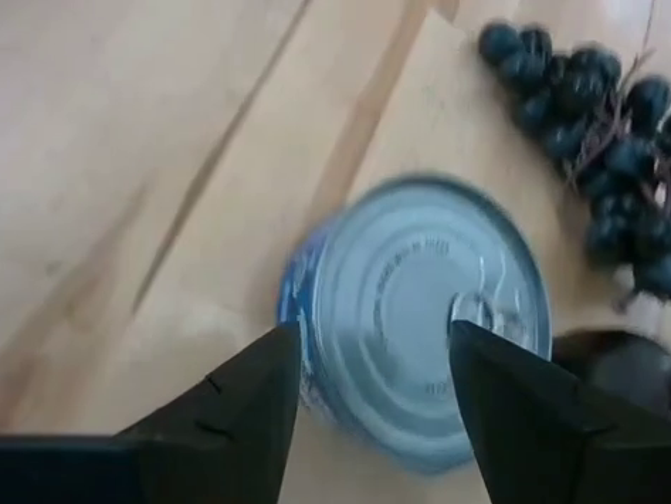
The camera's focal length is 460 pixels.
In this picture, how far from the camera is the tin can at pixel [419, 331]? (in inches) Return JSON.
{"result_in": 5.1}
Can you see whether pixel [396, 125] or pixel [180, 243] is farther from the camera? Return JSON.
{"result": "pixel [396, 125]"}
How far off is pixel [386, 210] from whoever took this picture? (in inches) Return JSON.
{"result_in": 5.2}
